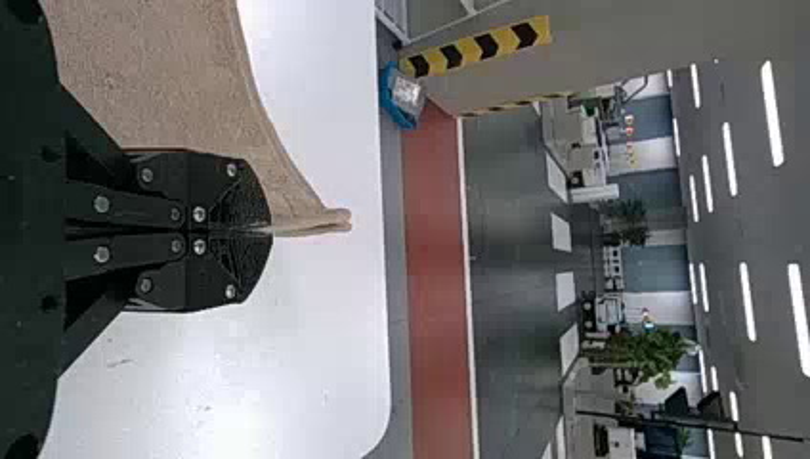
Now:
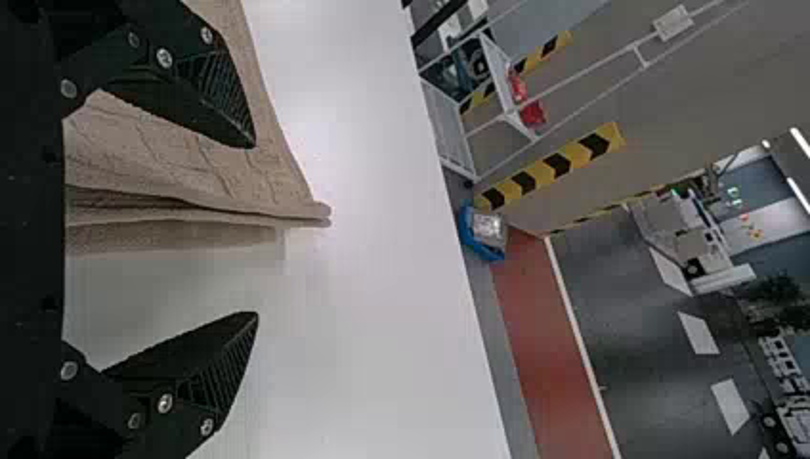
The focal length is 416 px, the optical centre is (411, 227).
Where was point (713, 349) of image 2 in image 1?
[567, 247]
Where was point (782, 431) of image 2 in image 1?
[592, 313]
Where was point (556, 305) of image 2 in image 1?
[452, 182]
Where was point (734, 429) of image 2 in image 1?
[561, 306]
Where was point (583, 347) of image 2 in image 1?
[466, 223]
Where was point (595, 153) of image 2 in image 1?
[522, 44]
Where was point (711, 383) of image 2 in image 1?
[557, 272]
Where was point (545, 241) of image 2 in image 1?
[457, 122]
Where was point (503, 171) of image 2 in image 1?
[434, 39]
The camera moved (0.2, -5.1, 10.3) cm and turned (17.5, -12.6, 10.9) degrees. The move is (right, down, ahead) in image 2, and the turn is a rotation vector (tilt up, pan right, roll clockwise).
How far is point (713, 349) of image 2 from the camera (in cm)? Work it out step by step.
Match in image 1: (567, 247)
Lens distortion: small
Corrected for the turn = (567, 247) rotated by (-17.5, 12.6, -10.9) degrees = (710, 345)
Shift in y = 345 - 349 = -4 px, too small to triangulate
Depth ≈ 631.2 cm
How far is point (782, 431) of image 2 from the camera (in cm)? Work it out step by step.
Match in image 1: (592, 313)
Lens distortion: small
Corrected for the turn = (592, 313) rotated by (-17.5, 12.6, -10.9) degrees = (777, 426)
Shift in x = 777 - 782 = -5 px, too small to triangulate
Depth ≈ 666.5 cm
